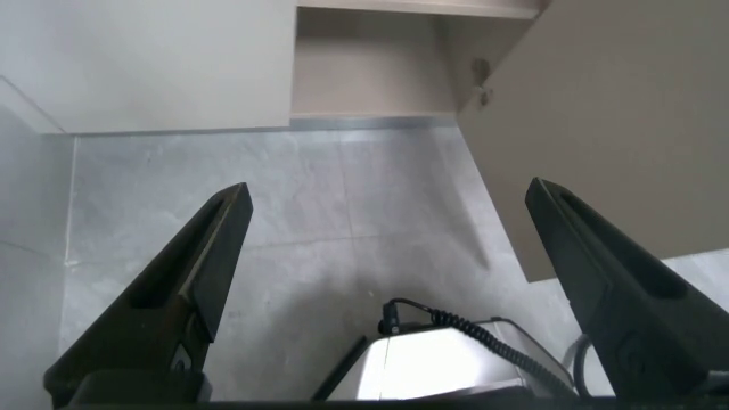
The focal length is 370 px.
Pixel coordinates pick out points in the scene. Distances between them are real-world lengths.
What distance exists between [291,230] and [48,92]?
1.484 feet

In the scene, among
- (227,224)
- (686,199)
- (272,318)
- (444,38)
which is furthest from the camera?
(444,38)

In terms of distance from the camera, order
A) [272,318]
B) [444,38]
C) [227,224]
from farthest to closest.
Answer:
1. [444,38]
2. [272,318]
3. [227,224]

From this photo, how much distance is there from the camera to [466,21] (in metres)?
0.76

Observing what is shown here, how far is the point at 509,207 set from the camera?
719mm

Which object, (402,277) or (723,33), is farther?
(402,277)

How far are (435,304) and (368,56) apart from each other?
0.56m

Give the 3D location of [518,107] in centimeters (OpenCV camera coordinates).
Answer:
(26.9, -17.5, 63.9)

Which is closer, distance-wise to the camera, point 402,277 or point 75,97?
point 75,97

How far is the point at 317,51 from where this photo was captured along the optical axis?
0.77 metres

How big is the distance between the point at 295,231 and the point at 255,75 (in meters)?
0.33

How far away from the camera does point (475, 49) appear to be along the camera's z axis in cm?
73.1

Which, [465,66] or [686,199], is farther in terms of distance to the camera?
[465,66]

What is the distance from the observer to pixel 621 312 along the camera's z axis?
0.08 m

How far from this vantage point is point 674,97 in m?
0.42

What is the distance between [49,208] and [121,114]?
8.56 inches

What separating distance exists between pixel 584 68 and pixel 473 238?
456 millimetres

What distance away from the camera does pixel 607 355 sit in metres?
0.09

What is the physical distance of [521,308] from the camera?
33.75 inches

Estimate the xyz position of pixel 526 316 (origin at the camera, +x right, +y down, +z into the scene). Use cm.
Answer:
(37.9, 24.8, 85.4)

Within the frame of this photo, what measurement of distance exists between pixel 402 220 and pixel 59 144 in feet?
2.27

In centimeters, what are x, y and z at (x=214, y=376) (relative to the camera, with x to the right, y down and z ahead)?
(-27.4, 31.0, 68.3)

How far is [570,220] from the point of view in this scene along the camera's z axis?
102mm
